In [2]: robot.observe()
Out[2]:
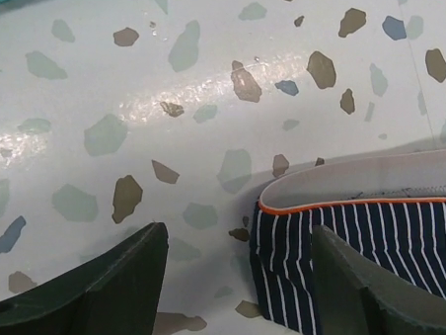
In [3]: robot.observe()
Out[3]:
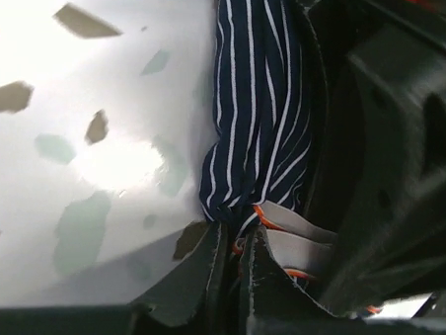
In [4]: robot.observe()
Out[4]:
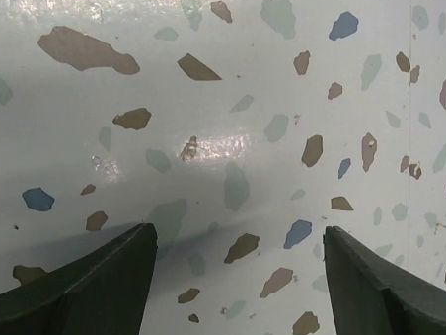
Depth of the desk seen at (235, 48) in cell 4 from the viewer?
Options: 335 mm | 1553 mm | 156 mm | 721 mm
156 mm
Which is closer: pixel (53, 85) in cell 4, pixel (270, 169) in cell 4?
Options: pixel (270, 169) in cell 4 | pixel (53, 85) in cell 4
pixel (53, 85) in cell 4
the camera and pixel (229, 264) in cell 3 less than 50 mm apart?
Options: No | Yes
No
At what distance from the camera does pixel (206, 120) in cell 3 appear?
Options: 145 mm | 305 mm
145 mm
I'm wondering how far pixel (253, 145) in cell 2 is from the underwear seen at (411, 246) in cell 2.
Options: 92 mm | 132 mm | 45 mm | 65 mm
92 mm
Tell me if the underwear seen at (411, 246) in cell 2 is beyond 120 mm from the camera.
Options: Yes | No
Yes
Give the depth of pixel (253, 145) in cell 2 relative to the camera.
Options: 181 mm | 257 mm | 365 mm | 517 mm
181 mm
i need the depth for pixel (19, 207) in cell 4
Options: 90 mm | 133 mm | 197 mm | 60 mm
133 mm
